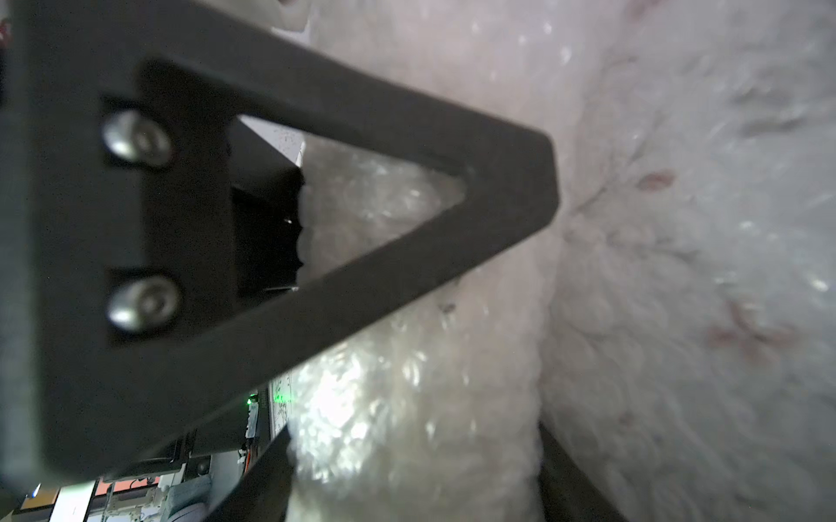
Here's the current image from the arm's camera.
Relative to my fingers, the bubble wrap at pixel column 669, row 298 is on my right.
